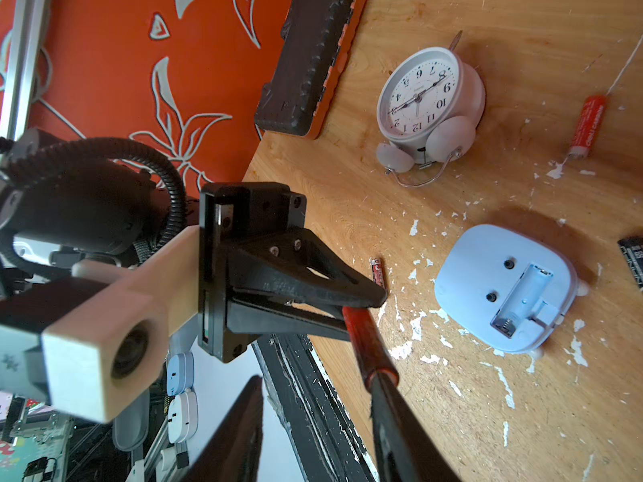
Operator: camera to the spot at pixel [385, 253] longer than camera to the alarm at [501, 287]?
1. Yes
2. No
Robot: 1.
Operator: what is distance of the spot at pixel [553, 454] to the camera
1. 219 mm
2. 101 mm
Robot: 1.
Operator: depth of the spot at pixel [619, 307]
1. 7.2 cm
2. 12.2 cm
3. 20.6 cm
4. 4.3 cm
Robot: 3.
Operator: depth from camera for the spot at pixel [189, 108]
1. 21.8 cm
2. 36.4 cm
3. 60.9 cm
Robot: 3.
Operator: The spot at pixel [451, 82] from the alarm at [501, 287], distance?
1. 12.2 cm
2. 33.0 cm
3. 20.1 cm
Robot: 3.
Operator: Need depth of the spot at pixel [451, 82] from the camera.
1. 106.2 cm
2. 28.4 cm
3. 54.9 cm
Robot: 2.
